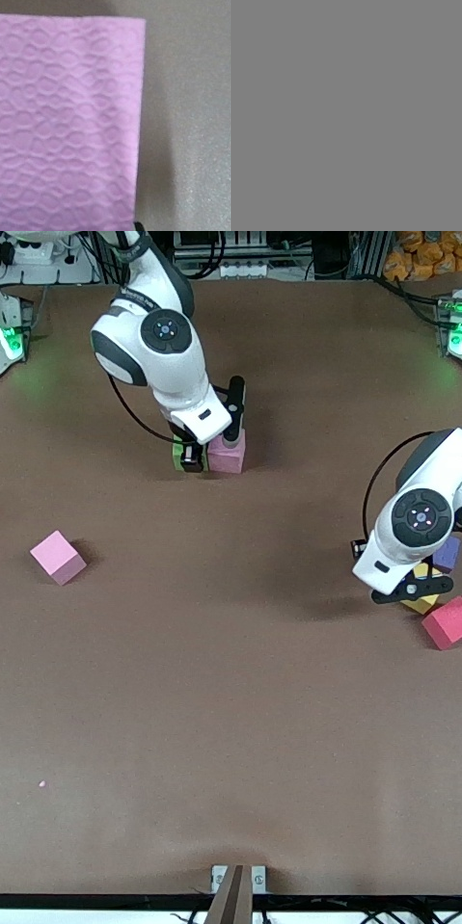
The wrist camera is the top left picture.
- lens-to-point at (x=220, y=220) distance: 16.8 centimetres
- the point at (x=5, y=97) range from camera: 9.5 centimetres
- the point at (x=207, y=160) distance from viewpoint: 16.4 centimetres
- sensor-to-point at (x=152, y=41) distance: 15.7 centimetres
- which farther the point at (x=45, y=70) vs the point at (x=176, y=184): The point at (x=176, y=184)
